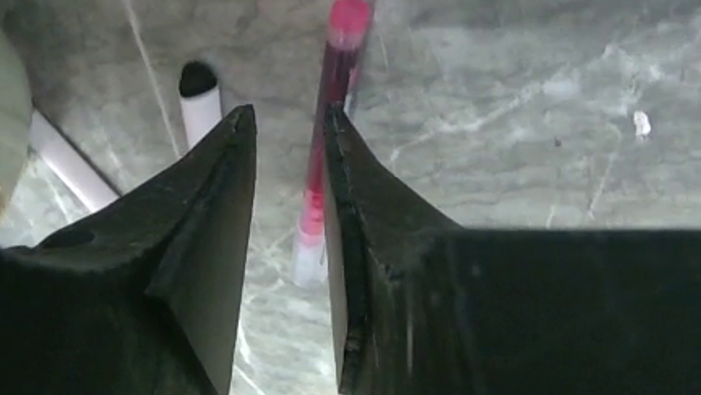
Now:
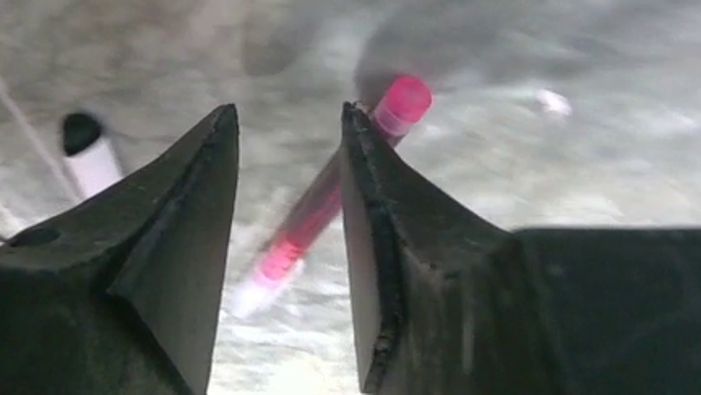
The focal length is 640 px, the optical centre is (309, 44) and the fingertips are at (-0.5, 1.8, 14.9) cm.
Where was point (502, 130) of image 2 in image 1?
[587, 143]
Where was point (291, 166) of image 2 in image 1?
[380, 146]
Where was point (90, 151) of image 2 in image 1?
[202, 99]
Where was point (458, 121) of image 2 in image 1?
[547, 127]
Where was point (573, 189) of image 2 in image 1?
[645, 214]
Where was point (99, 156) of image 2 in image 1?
[209, 105]
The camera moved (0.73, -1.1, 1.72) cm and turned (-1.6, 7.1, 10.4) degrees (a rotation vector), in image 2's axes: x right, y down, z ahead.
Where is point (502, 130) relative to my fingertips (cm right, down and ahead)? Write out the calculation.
Match in image 1: (587, 143)
Lens distortion: small
With the camera's turn undone = (587, 143) rotated by (1.6, -7.1, -10.4) degrees = (508, 79)
Parallax in y = 79 - 130 = -51 px
Pixels from centre = 79 - 44 = 35 px
Depth = (focal length * move down - pixels from centre * move ahead) / parallax = (640 * (-1.1) - 35 * 1.72) / (-51) = (-704 - 60.2) / (-51) = -764.2 / (-51) = 15.0 cm
Right of the camera = (x - centre x) * depth / focal length = (502 - 309) * 15.0 / 640 = 4.5 cm
Down from the camera = (y - centre y) * depth / focal length = (130 - 44) * 15.0 / 640 = 2.0 cm
Offset = (right, down, depth) - fingertips = (4.5, 2.0, 15.0) - (-0.5, 1.8, 14.9) = (5.0, 0.2, 0.1) cm
Between the fingers? no
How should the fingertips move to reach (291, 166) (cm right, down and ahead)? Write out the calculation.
Match in image 1: (380, 146)
Lens distortion: small
With the camera's turn undone = (380, 146) rotated by (1.6, -7.1, -10.4) degrees = (316, 120)
Parallax in y = 120 - 166 = -46 px
Pixels from centre = 120 - 44 = 76 px
Depth = (focal length * move down - pixels from centre * move ahead) / parallax = (640 * (-1.1) - 76 * 1.72) / (-46) = (-704 - 130.72) / (-46) = -834.72 / (-46) = 18.1 cm
Right of the camera = (x - centre x) * depth / focal length = (291 - 309) * 18.1 / 640 = -0.5 cm
Down from the camera = (y - centre y) * depth / focal length = (166 - 44) * 18.1 / 640 = 3.5 cm
Offset = (right, down, depth) - fingertips = (-0.5, 3.5, 18.1) - (-0.5, 1.8, 14.9) = (0.0, 1.7, 3.2) cm
Between the fingers? no
